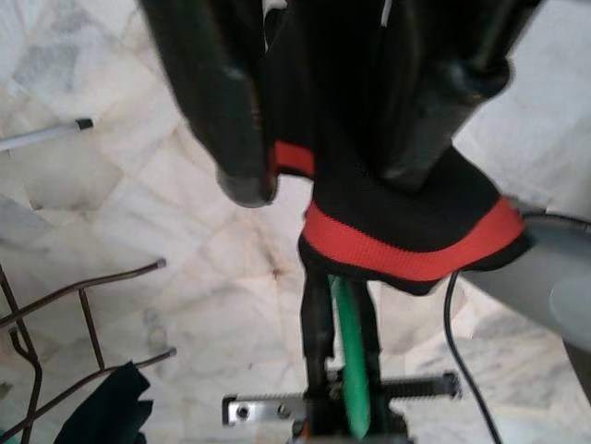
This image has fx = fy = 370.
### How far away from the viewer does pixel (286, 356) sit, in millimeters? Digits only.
1310

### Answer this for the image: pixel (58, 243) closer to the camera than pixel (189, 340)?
yes

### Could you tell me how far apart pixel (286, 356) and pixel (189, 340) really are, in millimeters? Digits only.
353

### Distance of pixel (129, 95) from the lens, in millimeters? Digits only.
875

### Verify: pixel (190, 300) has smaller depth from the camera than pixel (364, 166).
no

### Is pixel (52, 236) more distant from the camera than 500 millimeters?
yes

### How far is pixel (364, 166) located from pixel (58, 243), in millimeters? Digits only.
1274

